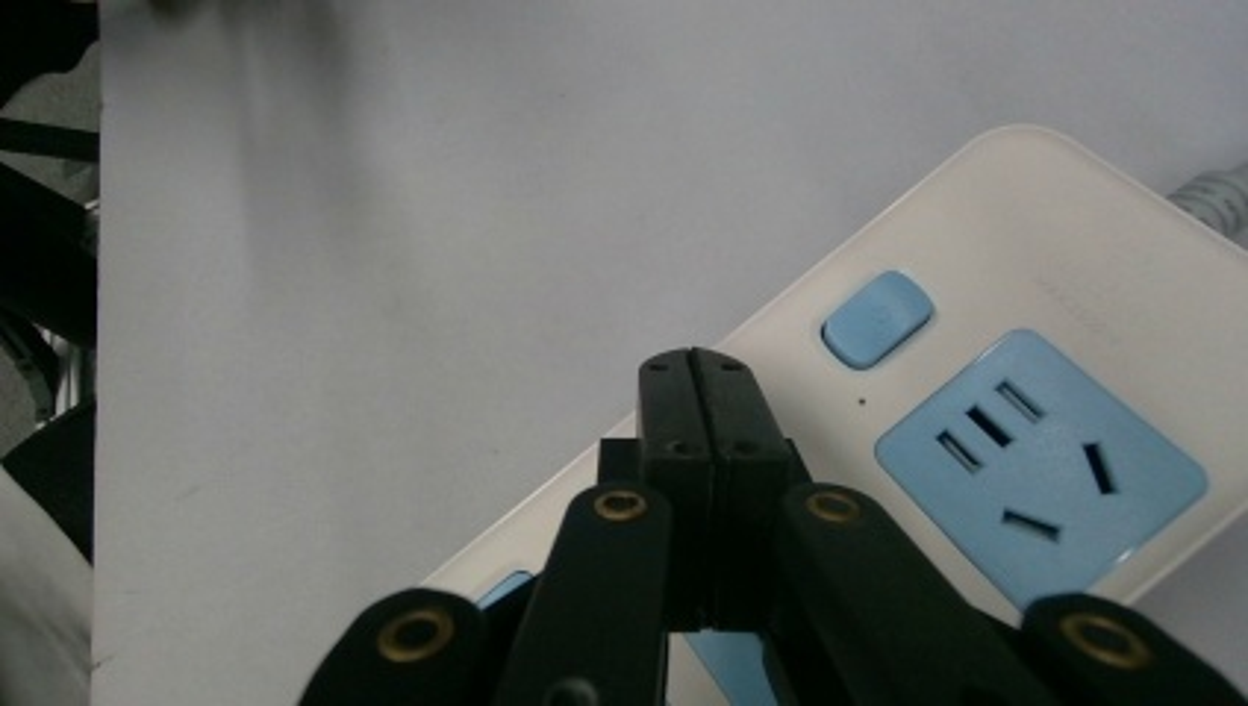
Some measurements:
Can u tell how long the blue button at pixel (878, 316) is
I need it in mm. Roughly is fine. 19 millimetres
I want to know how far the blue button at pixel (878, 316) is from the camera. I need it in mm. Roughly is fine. 111 millimetres
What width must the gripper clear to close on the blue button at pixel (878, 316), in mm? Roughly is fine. 12 millimetres
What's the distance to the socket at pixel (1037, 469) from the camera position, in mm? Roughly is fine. 98 millimetres
